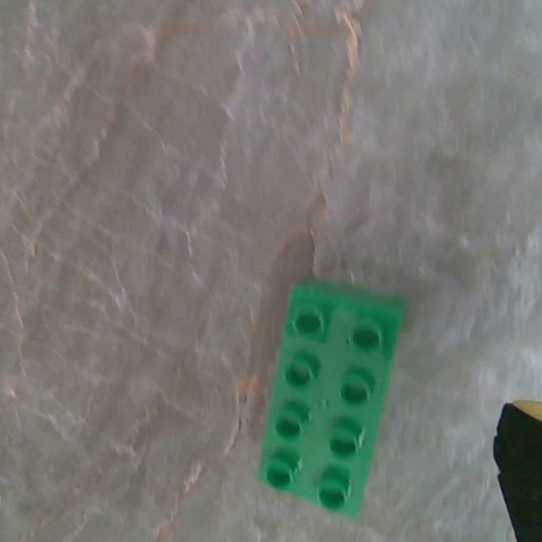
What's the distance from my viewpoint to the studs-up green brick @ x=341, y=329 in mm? 156mm
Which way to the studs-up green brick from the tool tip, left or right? right
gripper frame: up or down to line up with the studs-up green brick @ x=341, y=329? down
